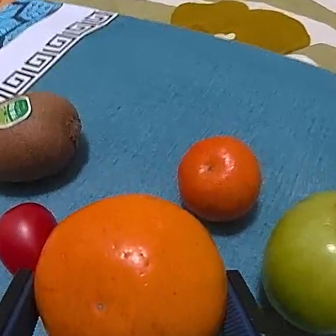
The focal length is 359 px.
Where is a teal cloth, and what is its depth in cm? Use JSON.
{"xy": [184, 80], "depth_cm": 21.8}
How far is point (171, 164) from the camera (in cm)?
18.1
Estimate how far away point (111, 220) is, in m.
0.099
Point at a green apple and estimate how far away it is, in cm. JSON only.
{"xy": [332, 261], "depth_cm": 9.5}
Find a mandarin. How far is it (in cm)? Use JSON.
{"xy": [219, 177], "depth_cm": 13.9}
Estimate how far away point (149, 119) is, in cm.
20.1
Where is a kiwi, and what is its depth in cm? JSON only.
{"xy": [23, 145], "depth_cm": 16.2}
